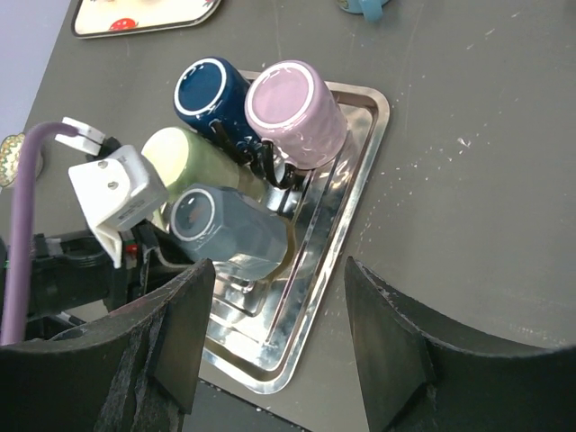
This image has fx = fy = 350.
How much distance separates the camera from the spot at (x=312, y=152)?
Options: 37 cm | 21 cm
37 cm

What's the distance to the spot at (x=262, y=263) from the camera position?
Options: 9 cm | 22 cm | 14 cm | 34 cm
34 cm

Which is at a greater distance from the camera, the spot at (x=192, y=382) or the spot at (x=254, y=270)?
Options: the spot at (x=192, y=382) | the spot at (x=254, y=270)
the spot at (x=254, y=270)

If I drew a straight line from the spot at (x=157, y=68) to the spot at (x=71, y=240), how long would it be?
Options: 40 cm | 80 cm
40 cm

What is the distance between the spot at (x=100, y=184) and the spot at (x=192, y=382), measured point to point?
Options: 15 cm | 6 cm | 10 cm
15 cm

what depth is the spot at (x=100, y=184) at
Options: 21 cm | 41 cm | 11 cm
21 cm

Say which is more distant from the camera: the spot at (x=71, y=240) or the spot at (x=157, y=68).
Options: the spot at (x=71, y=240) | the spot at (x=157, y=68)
the spot at (x=157, y=68)

